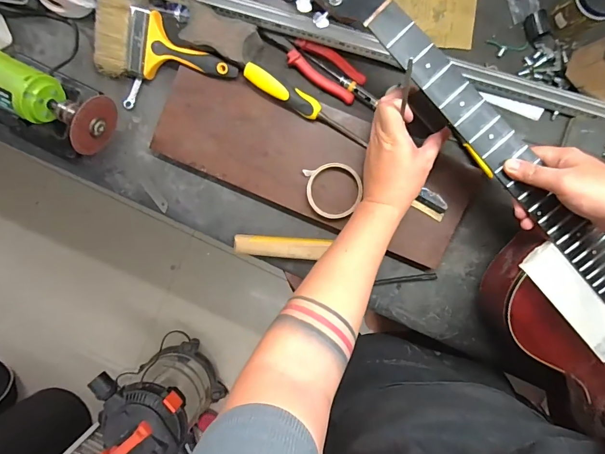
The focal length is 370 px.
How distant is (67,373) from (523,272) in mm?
1761

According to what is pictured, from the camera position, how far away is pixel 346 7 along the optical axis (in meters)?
0.465

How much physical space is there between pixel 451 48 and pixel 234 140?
37.3 cm

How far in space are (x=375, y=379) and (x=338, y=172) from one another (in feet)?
1.109

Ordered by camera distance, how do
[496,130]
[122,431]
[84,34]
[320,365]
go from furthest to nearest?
[122,431] → [84,34] → [496,130] → [320,365]

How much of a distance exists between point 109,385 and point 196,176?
0.894 metres

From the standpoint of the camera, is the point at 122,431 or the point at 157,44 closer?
the point at 157,44

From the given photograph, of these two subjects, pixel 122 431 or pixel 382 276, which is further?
pixel 122 431

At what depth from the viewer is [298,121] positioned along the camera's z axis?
0.590 meters

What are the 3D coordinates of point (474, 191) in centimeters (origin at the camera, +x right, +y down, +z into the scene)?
(26.9, -5.5, 57.3)

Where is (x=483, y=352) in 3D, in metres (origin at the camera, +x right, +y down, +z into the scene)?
(0.304, 0.210, 0.616)

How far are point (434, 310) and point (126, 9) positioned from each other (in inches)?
27.02

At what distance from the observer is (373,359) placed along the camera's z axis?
2.160 feet

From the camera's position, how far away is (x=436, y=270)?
1.999 feet

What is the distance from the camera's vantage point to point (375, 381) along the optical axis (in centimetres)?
58.7

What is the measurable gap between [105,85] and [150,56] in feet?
0.380

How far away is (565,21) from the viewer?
0.527 metres

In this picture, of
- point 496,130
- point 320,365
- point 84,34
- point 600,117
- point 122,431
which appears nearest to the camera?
point 320,365

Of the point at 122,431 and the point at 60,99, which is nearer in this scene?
the point at 60,99

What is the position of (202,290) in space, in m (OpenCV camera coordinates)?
(-0.406, 0.259, 1.515)

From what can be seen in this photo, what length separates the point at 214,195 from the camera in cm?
63.8

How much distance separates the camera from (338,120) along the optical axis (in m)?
0.574

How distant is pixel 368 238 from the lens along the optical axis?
0.454 meters
